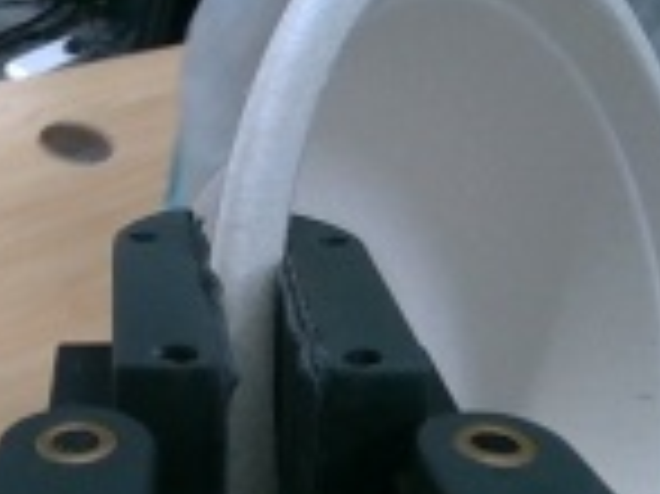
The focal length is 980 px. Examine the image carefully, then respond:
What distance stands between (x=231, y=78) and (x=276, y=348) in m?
0.242

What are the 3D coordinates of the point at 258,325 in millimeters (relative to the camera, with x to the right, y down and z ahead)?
(-8, 9, 108)

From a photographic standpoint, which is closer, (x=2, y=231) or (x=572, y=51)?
(x=572, y=51)

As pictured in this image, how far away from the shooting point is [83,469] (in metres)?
0.071

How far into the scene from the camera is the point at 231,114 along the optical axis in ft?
1.110

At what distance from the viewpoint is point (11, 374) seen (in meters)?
0.445

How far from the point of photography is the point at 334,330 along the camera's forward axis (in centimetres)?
9.3

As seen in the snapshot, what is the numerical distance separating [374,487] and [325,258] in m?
0.034

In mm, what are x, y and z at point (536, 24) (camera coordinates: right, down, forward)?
(39, -43, 201)

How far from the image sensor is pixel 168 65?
2.446 ft

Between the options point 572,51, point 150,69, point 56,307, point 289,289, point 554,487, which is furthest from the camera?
point 150,69

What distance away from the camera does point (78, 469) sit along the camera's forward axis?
7.1 centimetres

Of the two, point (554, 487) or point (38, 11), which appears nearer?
point (554, 487)

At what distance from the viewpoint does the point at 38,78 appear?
67.0cm

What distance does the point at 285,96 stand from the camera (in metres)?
0.118

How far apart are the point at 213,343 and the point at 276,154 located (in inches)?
1.33

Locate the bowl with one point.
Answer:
(536, 222)
